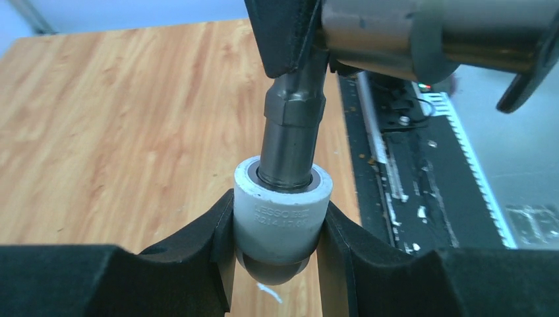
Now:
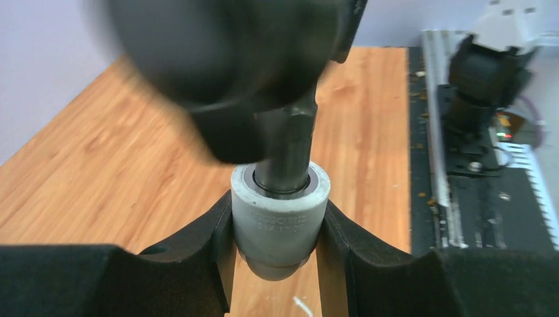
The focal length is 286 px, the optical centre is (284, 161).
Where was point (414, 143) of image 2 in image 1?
[348, 107]
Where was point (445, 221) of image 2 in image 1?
[386, 177]
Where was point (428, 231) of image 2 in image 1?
[372, 190]
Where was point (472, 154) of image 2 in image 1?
[400, 109]
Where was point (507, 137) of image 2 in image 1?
[427, 87]
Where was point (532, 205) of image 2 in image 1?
[456, 147]
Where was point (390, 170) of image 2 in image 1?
[329, 137]
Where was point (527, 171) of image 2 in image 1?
[447, 117]
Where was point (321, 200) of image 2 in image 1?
moved
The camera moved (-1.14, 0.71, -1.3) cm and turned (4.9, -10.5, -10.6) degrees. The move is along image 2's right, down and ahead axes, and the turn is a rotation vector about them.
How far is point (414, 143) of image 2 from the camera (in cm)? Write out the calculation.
Match in image 1: (348, 107)
Lens distortion: small
Without the rotation = (348, 107) rotated by (-4.9, 10.5, 10.6) degrees = (412, 148)
Disparity in y = 148 - 143 = 5 px, too small to triangulate
Depth ≈ 46.0 cm
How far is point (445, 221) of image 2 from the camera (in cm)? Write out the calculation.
Match in image 1: (386, 177)
Lens distortion: small
Without the rotation = (386, 177) rotated by (-4.9, 10.5, 10.6) degrees = (444, 230)
Disparity in y = 230 - 221 = 9 px, too small to triangulate
Depth ≈ 35.8 cm
